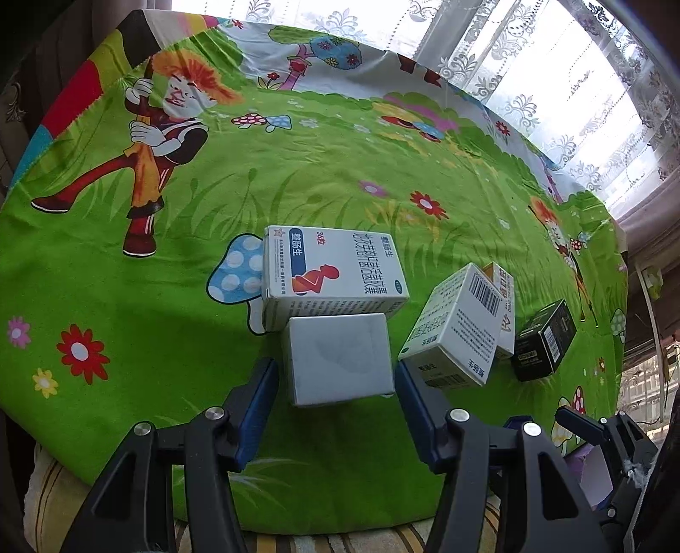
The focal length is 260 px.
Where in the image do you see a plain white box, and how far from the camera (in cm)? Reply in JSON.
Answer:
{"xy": [340, 359], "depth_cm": 9.6}

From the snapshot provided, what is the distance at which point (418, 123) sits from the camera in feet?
1.075

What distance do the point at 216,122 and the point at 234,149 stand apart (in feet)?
0.192

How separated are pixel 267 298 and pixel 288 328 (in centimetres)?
1.7

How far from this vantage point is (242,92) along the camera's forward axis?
0.242 metres

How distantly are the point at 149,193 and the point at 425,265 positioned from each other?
0.220 meters

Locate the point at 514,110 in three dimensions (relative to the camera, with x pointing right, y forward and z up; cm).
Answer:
(43.5, 40.2, 44.5)

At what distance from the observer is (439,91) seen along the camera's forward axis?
0.365m

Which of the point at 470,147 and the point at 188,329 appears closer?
the point at 188,329

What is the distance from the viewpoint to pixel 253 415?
0.258 ft

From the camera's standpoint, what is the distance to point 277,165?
0.640 feet

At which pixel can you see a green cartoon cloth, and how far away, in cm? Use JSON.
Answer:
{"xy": [340, 170], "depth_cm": 21.2}

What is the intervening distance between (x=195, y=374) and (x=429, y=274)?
17.1 centimetres

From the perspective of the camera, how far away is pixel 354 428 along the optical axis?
0.424 ft

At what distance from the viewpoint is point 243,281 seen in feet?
0.478

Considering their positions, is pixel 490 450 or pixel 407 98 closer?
pixel 490 450

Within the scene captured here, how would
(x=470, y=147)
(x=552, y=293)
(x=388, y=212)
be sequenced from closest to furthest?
(x=388, y=212)
(x=552, y=293)
(x=470, y=147)

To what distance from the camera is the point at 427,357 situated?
128 millimetres

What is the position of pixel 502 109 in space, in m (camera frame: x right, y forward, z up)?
(0.399, 0.409, 0.439)
